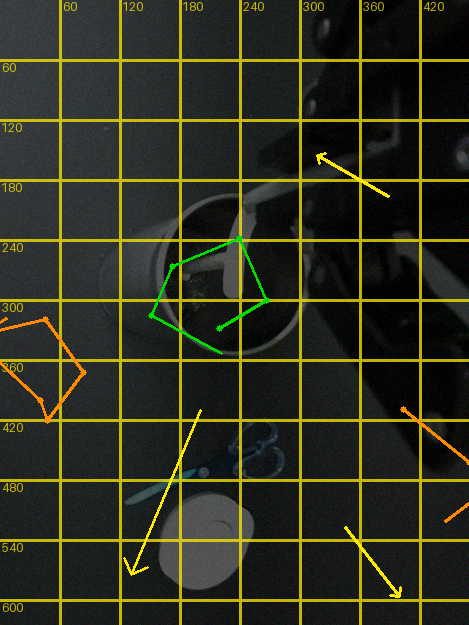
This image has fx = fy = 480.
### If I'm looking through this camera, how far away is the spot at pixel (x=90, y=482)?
about 448 mm

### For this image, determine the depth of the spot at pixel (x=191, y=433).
about 481 mm

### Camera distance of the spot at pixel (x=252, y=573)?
about 509 mm

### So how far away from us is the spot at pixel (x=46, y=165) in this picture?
about 423 mm

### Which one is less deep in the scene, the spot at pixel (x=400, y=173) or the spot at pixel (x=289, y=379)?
the spot at pixel (x=400, y=173)

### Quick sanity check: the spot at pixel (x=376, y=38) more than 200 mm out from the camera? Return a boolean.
false

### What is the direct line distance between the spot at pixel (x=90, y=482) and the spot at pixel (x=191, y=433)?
about 99 mm

